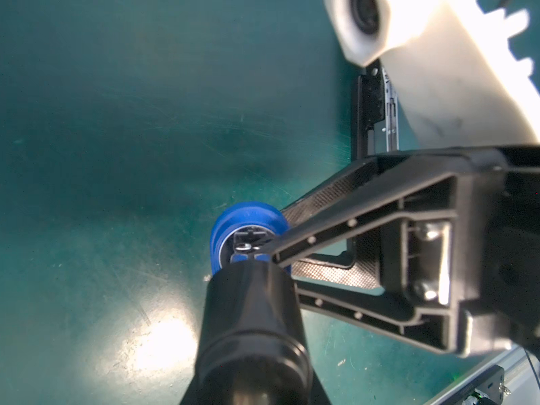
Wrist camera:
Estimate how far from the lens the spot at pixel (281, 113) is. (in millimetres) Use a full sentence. The spot at pixel (281, 113) appears at a camera distance of 213 millimetres.
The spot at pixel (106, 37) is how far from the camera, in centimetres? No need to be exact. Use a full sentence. From where the picture was taken, the spot at pixel (106, 37) is about 15 centimetres away.
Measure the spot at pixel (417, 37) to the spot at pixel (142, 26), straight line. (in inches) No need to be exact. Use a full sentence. A string stretched from the spot at pixel (417, 37) to the spot at pixel (142, 26) would measure 7 inches.
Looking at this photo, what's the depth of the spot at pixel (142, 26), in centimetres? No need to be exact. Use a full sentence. The depth of the spot at pixel (142, 26) is 16 centimetres.
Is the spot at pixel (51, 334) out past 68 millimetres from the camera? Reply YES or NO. YES
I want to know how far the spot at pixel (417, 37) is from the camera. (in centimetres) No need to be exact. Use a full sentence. In camera coordinates, the spot at pixel (417, 37) has a depth of 8 centimetres.
